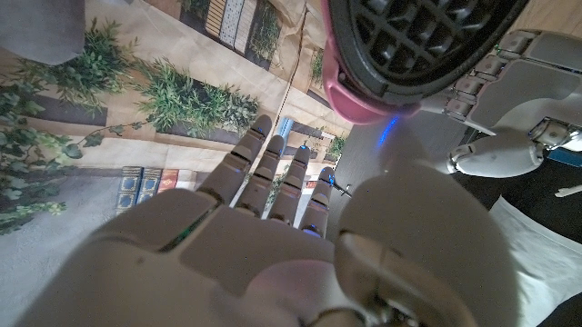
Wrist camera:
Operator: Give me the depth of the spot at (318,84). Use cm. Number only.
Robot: 62.6
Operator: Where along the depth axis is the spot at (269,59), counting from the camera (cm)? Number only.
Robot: 48.1
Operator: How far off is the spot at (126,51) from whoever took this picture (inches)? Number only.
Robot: 12.1
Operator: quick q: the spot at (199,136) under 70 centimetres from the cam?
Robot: Yes.
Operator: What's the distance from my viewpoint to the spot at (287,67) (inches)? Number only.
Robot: 20.7
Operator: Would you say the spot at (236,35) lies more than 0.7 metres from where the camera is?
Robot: No.
